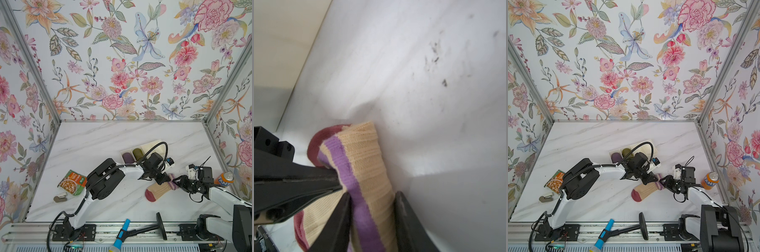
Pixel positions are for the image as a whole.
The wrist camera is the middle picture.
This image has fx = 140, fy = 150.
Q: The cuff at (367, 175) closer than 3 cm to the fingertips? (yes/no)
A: yes
